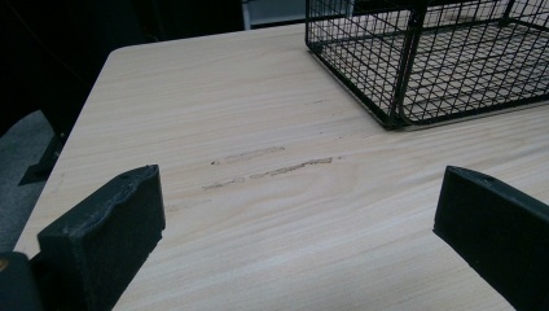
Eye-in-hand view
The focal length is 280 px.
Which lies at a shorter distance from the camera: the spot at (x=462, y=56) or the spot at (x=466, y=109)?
spot at (x=466, y=109)
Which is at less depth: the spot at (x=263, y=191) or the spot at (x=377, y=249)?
spot at (x=377, y=249)
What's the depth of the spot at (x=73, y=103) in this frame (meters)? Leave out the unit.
1.214
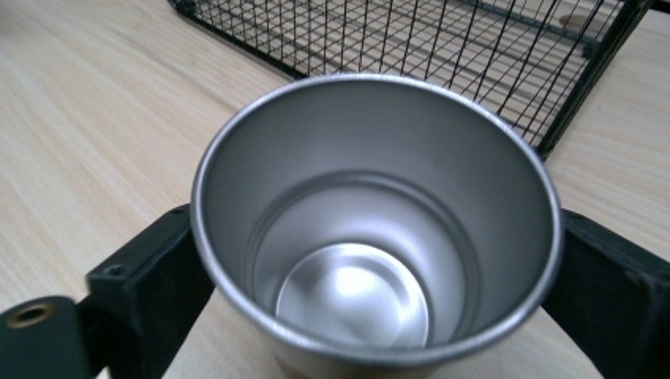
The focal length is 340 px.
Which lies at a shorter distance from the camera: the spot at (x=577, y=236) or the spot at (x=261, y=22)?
spot at (x=577, y=236)
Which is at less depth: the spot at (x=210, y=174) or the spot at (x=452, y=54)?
spot at (x=210, y=174)
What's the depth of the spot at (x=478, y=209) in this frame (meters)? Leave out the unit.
0.088
